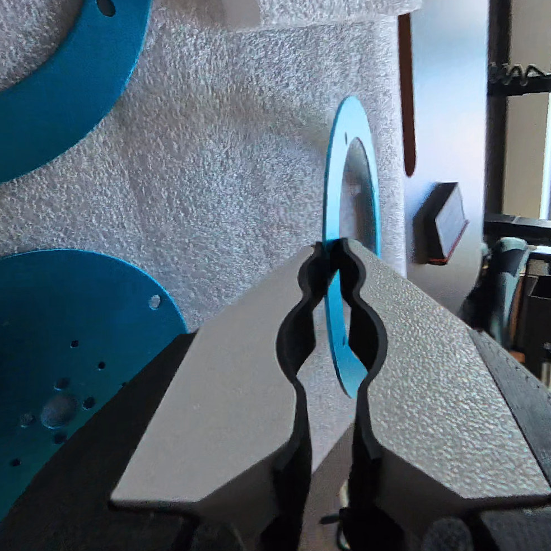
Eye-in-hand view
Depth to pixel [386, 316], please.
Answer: 97 millimetres.
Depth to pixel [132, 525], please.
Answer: 64 millimetres.
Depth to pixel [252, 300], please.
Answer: 108 millimetres.
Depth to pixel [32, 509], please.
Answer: 68 millimetres.
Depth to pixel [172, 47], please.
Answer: 130 millimetres.
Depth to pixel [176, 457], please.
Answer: 72 millimetres.
